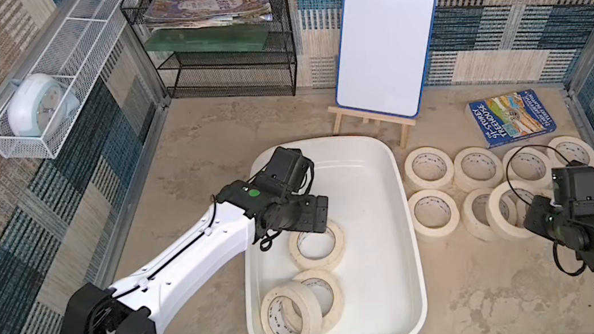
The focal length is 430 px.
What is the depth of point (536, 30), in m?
1.141
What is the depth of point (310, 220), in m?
0.762
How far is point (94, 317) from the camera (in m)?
0.449
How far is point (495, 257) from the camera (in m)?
0.922
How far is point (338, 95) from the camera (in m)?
1.073
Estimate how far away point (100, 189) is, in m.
0.977
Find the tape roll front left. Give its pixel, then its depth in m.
(291, 321), 0.804 m
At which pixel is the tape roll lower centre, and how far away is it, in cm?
(332, 318), 81.2 cm
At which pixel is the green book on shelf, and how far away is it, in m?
(177, 40), 1.008 m
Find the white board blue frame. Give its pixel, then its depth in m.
(385, 34), 0.996 m
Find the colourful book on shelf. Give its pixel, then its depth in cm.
(231, 4), 87.6 cm
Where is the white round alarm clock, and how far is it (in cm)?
(39, 104), 63.5 cm
